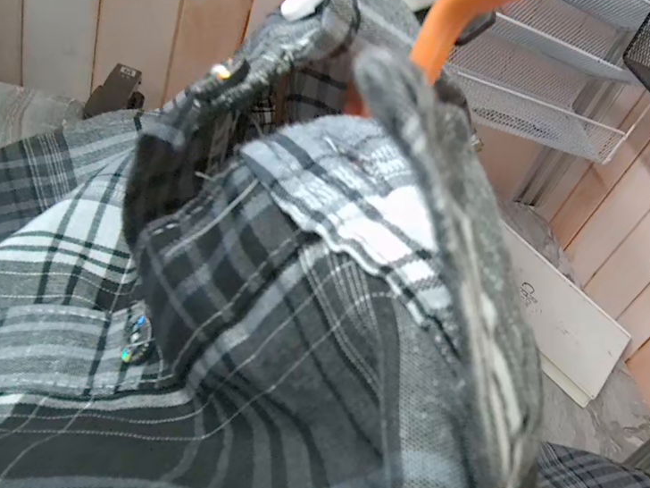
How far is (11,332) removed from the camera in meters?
0.193

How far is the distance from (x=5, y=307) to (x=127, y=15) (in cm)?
54.7

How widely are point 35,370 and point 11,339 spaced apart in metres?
0.014

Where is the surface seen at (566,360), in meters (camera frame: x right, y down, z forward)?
(0.264, 0.118, 0.610)

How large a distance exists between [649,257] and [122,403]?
0.713 metres

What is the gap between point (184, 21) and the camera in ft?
2.270

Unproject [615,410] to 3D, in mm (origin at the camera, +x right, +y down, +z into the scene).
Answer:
(313, 168, 590)

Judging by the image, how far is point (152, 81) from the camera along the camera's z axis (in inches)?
28.77

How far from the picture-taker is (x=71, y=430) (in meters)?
0.163

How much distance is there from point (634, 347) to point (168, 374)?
2.251ft

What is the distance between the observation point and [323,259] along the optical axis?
0.406 ft

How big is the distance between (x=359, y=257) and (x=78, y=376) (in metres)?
0.103

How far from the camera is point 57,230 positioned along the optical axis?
21.4cm

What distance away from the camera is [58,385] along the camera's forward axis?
17.9cm

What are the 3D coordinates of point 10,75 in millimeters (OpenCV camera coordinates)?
(-313, -160, 710)

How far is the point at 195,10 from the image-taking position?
2.251 ft

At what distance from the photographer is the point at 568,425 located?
0.562 m
